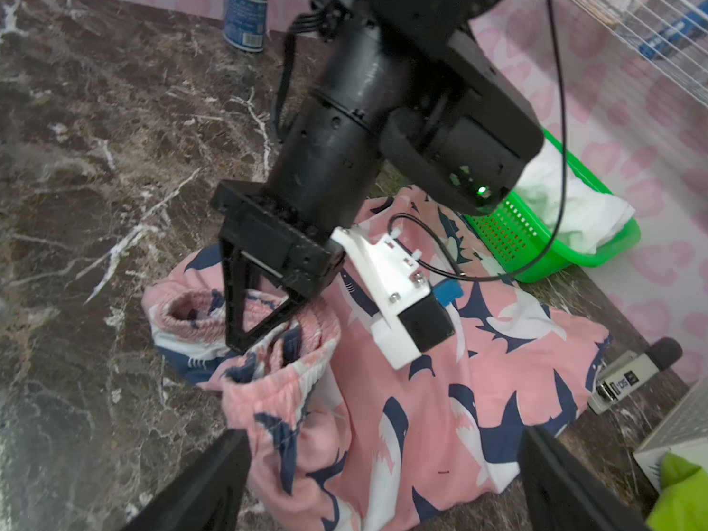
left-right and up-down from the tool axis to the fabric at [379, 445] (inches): 0.1 left / 5.2 down
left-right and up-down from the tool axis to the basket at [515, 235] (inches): 6.8 right / 2.6 down
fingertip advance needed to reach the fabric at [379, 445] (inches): 3.8
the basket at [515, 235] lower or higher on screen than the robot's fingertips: higher
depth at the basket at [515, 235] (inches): 16.4
